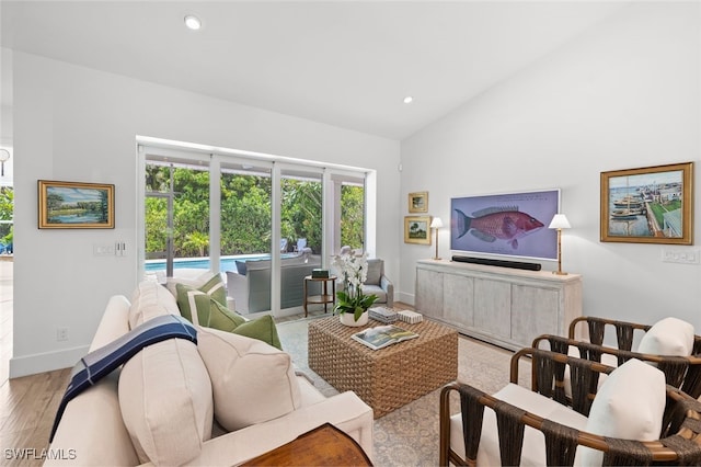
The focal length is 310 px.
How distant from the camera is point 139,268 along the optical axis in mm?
3363

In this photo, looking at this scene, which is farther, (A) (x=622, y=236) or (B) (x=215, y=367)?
(A) (x=622, y=236)

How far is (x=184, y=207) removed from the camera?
367 centimetres

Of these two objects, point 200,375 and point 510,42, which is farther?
point 510,42

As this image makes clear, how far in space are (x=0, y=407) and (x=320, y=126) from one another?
4.14 m

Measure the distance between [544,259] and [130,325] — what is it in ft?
12.5

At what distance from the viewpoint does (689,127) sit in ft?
8.63

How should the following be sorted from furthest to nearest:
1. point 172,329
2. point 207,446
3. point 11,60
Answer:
point 11,60 → point 172,329 → point 207,446

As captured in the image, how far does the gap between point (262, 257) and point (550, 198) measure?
11.8ft

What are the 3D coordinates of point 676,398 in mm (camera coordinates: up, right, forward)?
(-622, 1229, 1174)

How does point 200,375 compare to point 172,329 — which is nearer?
point 200,375

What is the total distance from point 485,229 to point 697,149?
1.94 metres

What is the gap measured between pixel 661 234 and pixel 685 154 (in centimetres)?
70

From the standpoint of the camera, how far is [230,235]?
402 centimetres

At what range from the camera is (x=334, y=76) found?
349 centimetres

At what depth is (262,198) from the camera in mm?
4262

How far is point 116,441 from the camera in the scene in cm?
88

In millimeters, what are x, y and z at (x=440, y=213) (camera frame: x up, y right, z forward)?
(302, 1349, 4645)

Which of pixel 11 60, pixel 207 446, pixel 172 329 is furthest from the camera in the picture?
pixel 11 60

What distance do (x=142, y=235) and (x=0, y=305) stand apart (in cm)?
343

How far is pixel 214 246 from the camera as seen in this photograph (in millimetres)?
3842

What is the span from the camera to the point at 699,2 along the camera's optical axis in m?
2.60

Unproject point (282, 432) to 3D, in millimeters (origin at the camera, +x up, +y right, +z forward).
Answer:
(-671, -231, 1050)
